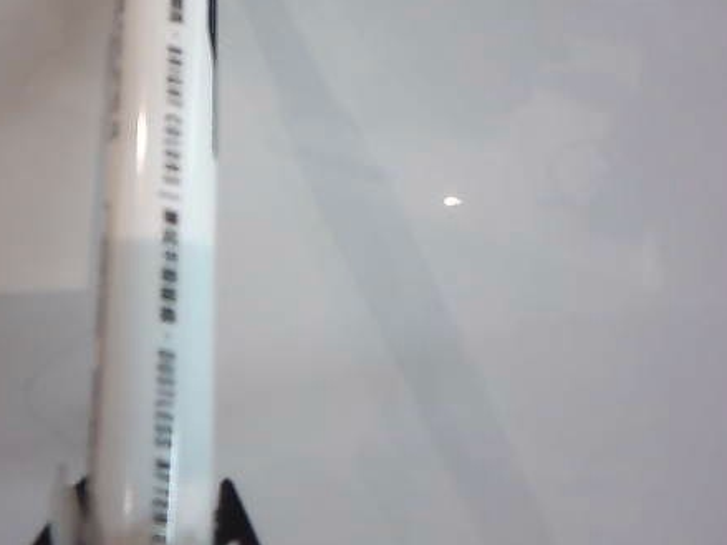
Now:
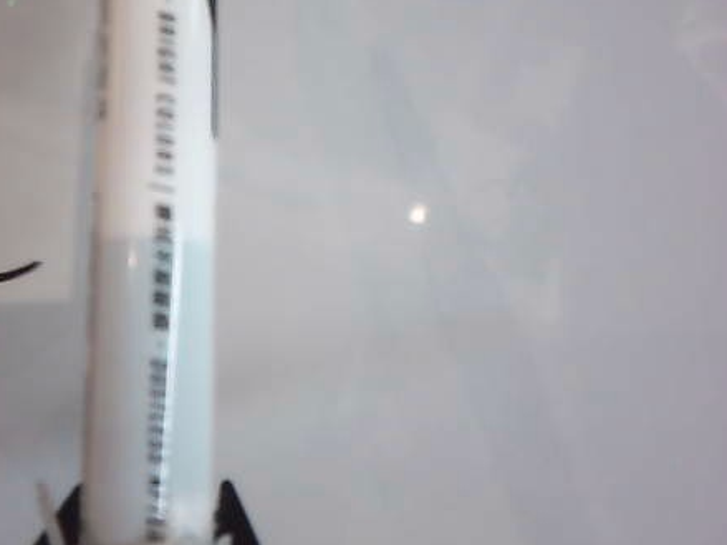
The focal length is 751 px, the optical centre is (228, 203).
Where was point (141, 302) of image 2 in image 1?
moved
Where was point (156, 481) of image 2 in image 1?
moved
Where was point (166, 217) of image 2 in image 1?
moved
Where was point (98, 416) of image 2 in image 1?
moved
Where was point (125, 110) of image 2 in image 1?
moved
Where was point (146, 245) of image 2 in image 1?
moved
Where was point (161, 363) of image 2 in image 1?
moved
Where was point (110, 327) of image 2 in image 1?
moved
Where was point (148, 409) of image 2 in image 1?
moved
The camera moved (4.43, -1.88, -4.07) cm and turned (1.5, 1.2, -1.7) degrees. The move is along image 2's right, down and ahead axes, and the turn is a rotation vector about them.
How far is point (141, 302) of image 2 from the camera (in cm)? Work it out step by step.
Match in image 1: it moved, so can't triangulate
Depth ≈ 8.4 cm
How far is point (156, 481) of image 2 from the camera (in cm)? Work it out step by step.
Match in image 1: it moved, so can't triangulate
Depth ≈ 8.2 cm
